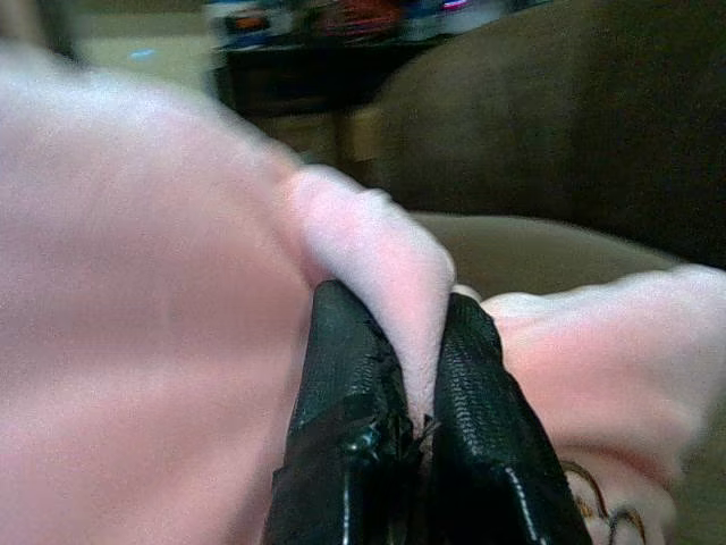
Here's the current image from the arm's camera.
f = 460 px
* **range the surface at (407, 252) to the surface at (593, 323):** 2 inches.
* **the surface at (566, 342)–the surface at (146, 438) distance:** 3 inches.
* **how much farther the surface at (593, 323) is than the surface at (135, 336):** 1 inch.
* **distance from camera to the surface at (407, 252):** 3 inches.
